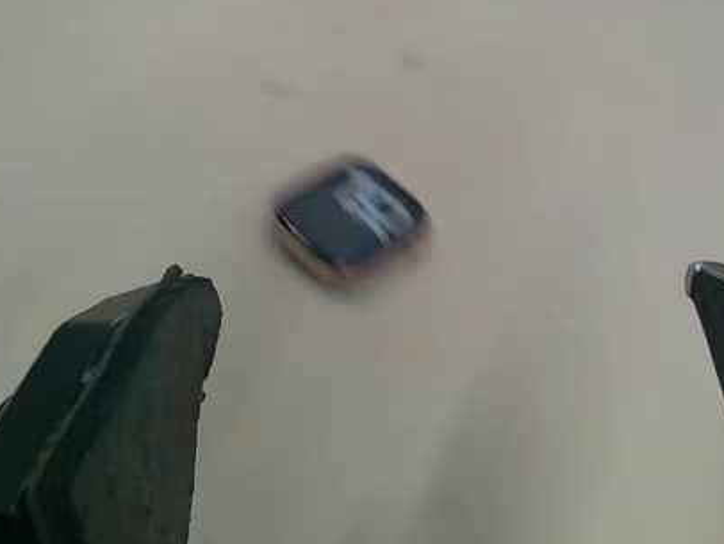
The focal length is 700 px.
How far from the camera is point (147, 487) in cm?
7.3

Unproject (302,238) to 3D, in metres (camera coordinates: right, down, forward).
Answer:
(-0.015, -0.009, 0.177)

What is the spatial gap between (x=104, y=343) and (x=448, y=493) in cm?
9.6

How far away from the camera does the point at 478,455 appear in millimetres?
153

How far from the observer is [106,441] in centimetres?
6.4

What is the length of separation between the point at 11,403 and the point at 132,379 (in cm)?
1.1

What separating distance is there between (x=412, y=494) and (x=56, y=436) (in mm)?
99

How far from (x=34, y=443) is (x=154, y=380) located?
0.02 meters

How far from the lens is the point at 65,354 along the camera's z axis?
0.07 meters

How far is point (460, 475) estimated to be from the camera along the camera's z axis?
0.493 feet

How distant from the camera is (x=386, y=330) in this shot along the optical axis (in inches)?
6.66

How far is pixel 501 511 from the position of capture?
5.78 inches

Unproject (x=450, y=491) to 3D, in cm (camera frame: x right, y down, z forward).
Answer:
(1.8, 4.5, 14.8)

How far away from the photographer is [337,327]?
6.63 inches

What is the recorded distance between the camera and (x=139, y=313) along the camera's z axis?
0.259ft

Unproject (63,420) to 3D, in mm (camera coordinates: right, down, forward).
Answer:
(-26, 13, 63)

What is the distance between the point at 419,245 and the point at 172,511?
0.12 metres
